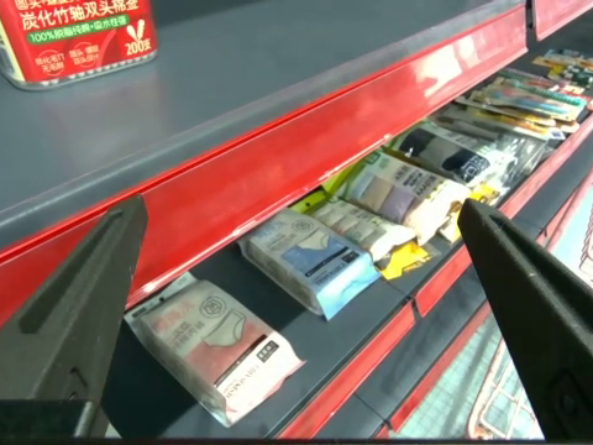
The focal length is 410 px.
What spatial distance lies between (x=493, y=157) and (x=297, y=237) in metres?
0.394

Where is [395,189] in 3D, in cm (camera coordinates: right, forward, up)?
(17.4, 72.8, 5.8)

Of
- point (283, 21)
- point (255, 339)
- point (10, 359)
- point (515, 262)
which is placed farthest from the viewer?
point (255, 339)

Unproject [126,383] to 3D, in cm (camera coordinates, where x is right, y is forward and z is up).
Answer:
(-22.4, 51.5, -21.2)

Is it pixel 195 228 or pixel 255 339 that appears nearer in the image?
pixel 195 228

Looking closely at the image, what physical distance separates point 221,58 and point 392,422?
34.33 inches

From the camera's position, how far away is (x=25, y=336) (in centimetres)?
7.3

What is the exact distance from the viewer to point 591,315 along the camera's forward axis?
0.089 meters

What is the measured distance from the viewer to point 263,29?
282 mm

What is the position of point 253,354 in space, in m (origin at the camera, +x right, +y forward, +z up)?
(-0.056, 0.512, -0.168)

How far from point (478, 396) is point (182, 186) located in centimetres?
98.4

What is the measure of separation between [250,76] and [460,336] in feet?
3.208

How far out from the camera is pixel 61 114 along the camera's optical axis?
0.187m

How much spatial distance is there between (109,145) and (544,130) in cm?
104.9

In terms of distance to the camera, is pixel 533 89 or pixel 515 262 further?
pixel 533 89

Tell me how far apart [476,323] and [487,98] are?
0.574m

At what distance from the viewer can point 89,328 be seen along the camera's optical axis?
8.6 cm

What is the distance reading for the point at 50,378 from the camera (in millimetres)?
69

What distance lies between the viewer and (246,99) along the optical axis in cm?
19.6

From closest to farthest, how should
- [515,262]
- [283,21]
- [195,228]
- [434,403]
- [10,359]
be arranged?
[10,359] < [515,262] < [195,228] < [283,21] < [434,403]

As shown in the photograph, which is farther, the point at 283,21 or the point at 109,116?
the point at 283,21

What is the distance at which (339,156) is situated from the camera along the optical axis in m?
0.227

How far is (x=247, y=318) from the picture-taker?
1.795ft
